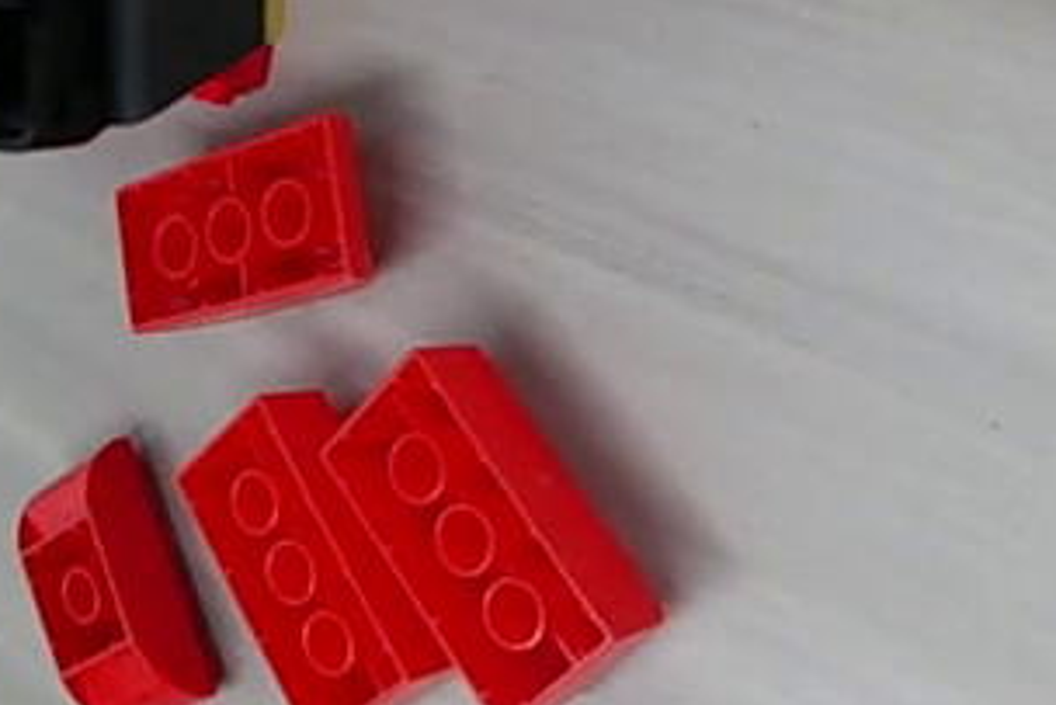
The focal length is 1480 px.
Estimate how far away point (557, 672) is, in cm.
25.2
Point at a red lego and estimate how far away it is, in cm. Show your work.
Location: (536, 599)
Opposite edges: (382, 382), (593, 683)
Apparent size = √((593 - 382)² + (683 - 382)²) = 368 px
Physical size ≈ 6.6 cm
Distance = focal length · physical size / apparent size = 1480 · 6.6 / 368 = 26.5 cm
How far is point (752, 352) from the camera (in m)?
0.253
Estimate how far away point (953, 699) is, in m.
0.233
